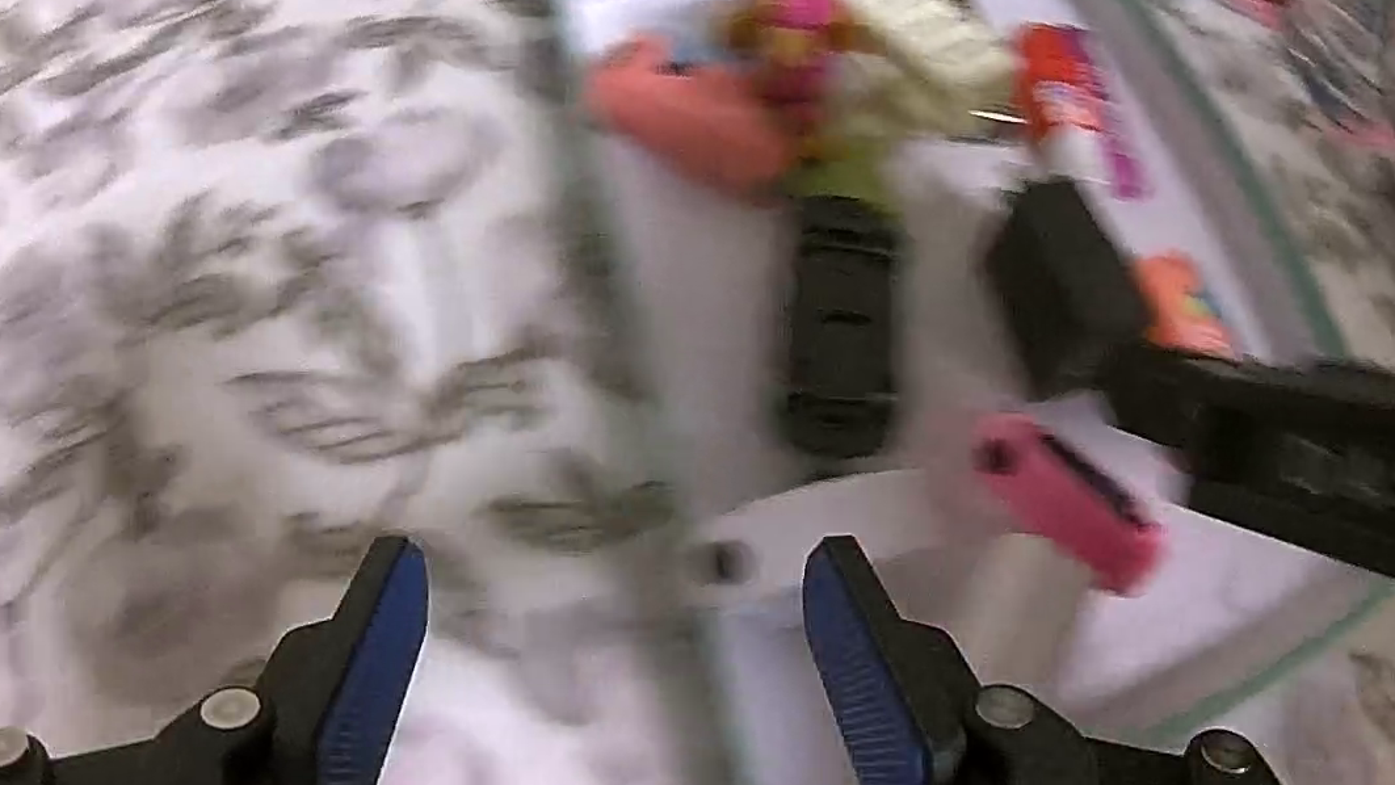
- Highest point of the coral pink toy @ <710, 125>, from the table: 23 millimetres
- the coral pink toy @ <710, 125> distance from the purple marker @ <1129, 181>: 149 millimetres
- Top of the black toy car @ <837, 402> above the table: 28 millimetres
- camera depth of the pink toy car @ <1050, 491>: 157 millimetres
